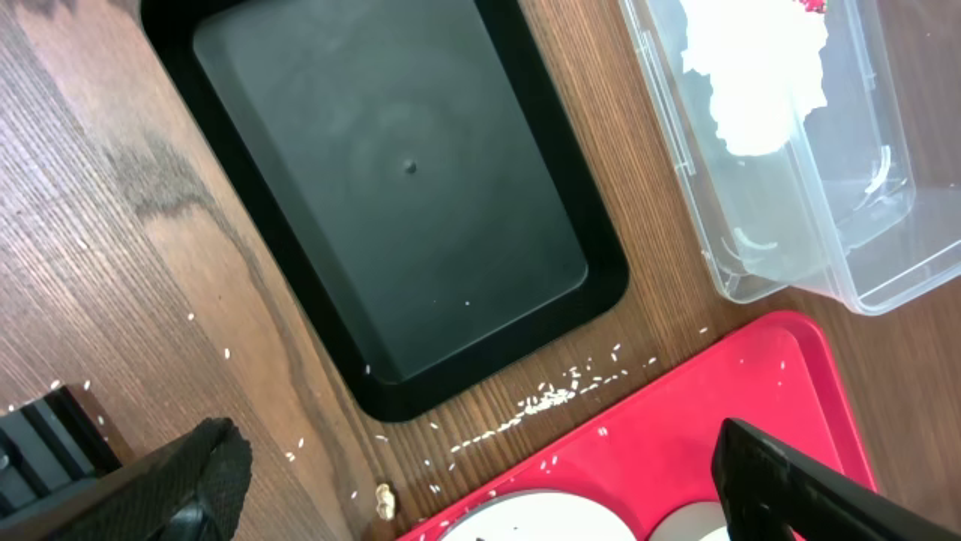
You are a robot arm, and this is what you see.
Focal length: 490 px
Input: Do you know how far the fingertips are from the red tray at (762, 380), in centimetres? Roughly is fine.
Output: roughly 38 cm
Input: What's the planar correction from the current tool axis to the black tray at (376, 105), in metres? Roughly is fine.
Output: Move 0.07 m left and 0.03 m up.
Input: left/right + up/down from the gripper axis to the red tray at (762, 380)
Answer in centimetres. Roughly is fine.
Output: It's 23 cm right and 18 cm down.
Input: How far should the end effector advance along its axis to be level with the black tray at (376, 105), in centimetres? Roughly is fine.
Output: 25 cm forward.
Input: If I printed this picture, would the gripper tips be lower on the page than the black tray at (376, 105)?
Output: Yes.
